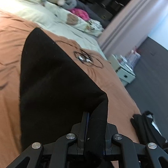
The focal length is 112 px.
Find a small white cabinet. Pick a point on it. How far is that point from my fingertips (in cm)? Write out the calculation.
Where the fingertips would meet: pixel (92, 113), depth ≈ 13.1 cm
Small white cabinet: pixel (124, 72), depth ≈ 170.5 cm
Ahead = object depth - fingertip depth = 170.5 - 13.1 = 157.4 cm
Right of the fingertips ≈ 49.4 cm
Down from the fingertips ≈ -23.1 cm
Distance = √(ahead² + right² + down²) = √(157.4² + 49.4² + (-23.1)²) = 166.6 cm
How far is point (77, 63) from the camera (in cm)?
71.7
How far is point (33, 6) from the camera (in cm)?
81.7
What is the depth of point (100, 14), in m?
2.180
